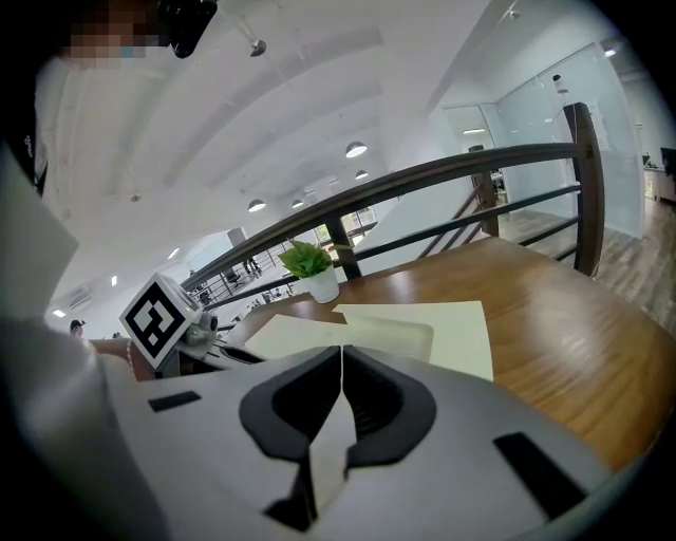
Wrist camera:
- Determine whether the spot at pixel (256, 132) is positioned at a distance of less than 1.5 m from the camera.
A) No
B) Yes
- A)
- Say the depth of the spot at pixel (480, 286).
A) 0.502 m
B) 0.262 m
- B)
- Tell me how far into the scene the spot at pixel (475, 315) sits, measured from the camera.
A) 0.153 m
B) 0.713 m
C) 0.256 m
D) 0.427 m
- A)
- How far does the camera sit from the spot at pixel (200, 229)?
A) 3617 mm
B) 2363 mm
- A)
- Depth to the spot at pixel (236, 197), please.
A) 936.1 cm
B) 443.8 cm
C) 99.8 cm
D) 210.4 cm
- B)
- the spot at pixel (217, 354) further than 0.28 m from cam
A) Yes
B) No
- B)
